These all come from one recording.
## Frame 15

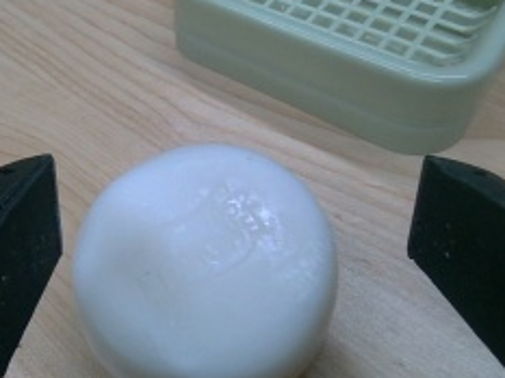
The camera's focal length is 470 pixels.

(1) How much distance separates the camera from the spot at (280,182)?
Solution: 0.119 m
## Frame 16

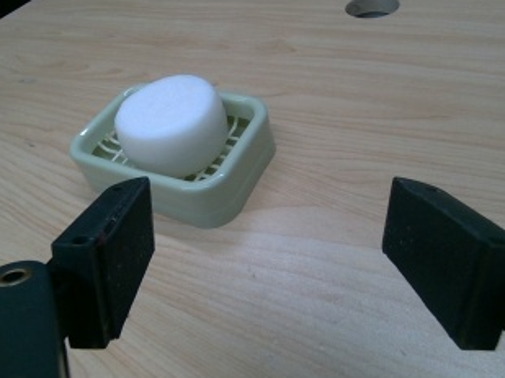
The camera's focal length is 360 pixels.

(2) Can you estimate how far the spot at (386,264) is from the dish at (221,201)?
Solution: 0.090 m
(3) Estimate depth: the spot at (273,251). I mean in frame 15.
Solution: 0.109 m
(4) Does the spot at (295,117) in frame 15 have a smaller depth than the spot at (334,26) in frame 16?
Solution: yes
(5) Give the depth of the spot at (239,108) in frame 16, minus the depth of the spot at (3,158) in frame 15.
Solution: 0.061 m
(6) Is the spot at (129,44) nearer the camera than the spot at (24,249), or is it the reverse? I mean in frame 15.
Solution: the spot at (24,249)
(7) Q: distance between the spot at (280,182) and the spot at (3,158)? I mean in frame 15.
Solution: 0.114 m
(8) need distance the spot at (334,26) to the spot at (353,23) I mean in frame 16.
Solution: 0.018 m
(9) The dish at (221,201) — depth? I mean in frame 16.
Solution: 0.195 m
